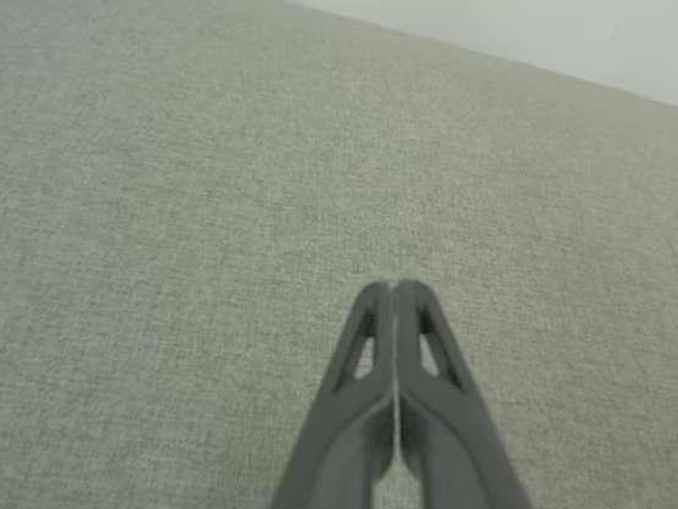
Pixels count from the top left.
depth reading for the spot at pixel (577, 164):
0.301m
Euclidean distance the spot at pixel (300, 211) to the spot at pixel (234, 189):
0.026m
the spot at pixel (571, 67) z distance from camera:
0.628m
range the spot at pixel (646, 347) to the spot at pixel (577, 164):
0.120m
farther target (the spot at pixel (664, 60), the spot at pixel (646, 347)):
the spot at pixel (664, 60)
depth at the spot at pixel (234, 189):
0.228m
